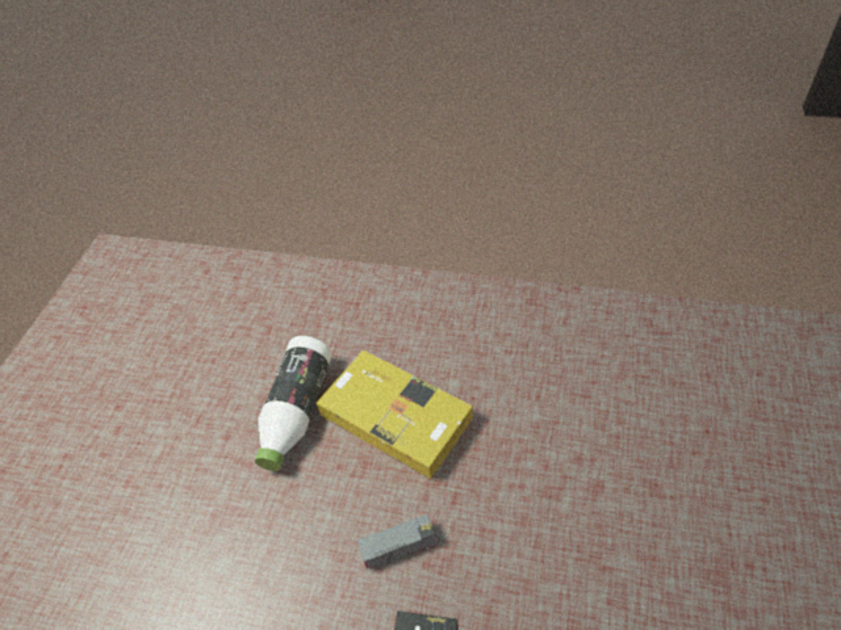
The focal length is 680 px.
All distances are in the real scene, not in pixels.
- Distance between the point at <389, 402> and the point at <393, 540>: 6 in
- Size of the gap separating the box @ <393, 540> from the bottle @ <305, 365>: 5 in
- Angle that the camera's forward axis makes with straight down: 40°
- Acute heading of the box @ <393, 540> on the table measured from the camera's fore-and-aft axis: 75°
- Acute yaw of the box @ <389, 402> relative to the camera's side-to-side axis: 34°
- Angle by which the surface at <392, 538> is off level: 0°
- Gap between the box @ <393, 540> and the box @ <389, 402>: 2 in
